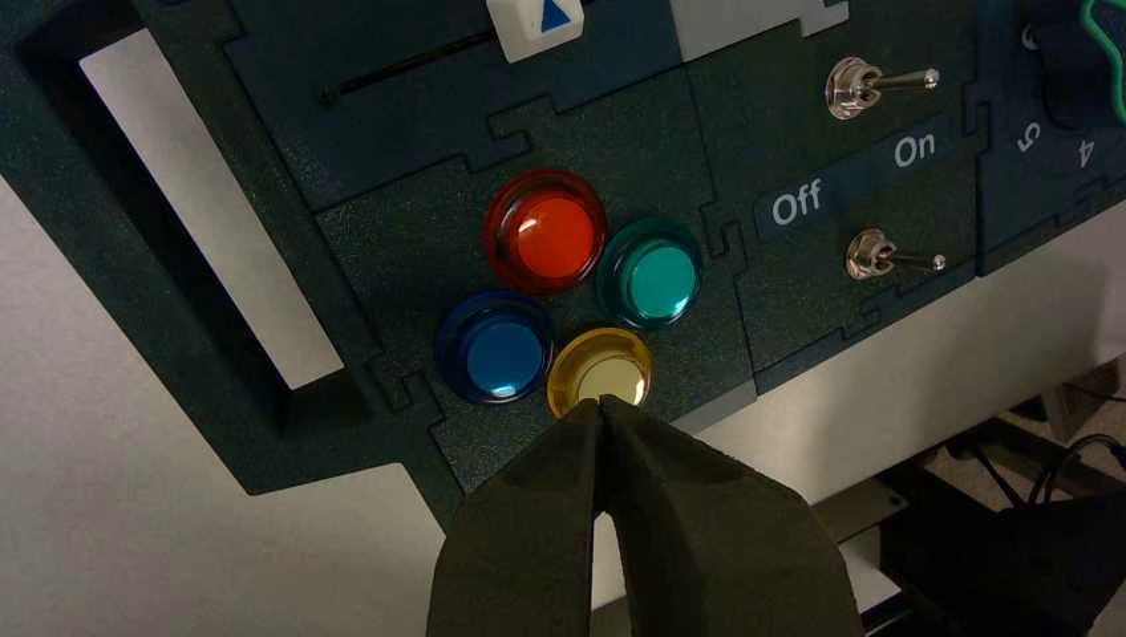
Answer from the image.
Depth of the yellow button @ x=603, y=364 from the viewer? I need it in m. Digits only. 0.157
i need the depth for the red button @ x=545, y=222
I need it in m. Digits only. 0.138
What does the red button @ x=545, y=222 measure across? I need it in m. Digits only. 0.029
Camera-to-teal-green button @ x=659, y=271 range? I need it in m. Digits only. 0.152
